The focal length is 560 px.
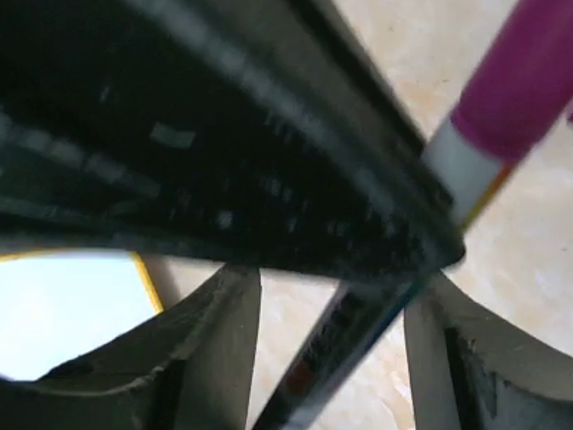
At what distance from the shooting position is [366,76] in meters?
0.061

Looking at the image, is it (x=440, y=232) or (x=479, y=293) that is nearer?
(x=440, y=232)

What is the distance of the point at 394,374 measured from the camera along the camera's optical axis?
37.4cm

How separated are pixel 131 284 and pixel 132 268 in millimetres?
18

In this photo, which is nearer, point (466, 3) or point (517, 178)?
point (466, 3)

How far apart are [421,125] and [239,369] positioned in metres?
0.184

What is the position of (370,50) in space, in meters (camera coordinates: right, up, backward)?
(0.041, 0.079, -0.266)

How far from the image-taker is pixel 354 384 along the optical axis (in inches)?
16.27

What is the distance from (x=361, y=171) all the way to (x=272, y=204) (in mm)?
11

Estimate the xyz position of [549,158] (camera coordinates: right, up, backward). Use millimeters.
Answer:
(112, 24, -229)

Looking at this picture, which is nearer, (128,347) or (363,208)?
(363,208)

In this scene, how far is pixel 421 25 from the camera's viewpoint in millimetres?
241

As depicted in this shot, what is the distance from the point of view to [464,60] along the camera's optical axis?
235mm

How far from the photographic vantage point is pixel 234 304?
4.29 inches

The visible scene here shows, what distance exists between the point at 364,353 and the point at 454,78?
0.602 feet

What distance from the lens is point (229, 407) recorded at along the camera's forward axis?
0.104 meters

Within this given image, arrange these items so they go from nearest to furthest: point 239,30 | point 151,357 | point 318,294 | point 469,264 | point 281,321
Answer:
point 239,30 < point 151,357 < point 469,264 < point 318,294 < point 281,321

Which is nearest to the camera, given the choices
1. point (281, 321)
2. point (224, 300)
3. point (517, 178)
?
point (224, 300)

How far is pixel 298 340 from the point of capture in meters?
0.438

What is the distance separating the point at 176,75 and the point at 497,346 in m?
0.061

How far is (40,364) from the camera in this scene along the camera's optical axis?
594 mm

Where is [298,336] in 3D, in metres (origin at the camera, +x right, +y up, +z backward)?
(0.010, -0.093, -0.435)

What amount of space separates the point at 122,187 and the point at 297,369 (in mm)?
52
